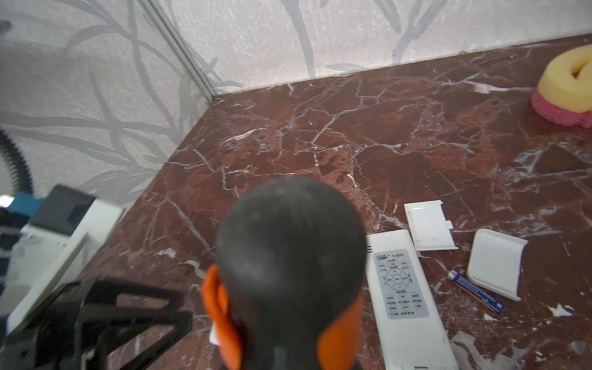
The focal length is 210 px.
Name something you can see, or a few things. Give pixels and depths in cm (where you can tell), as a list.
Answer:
- slim white remote (403,288): 20.5 cm
- orange-handled screwdriver (288,256)
- blue battery (477,293): 19.1 cm

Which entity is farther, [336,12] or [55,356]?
[336,12]

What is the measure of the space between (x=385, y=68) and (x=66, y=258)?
0.549m

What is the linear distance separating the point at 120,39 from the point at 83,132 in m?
0.241

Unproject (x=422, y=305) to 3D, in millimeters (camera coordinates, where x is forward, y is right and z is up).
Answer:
(193, 125, -103)

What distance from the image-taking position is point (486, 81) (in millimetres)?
330

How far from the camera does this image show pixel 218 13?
53.3cm

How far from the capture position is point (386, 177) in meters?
0.300

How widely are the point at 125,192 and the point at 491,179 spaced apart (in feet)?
2.490

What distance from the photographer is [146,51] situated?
1.908ft

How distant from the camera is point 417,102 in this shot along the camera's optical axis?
0.358 m

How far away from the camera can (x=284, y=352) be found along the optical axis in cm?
6.2

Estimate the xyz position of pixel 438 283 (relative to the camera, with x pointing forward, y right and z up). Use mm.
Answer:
(212, 153, -93)

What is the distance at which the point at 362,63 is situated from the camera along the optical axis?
498 millimetres

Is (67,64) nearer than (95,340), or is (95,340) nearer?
(95,340)

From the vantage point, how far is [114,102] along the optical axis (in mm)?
533

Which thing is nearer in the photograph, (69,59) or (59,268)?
(59,268)

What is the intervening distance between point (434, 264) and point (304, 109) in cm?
36.3
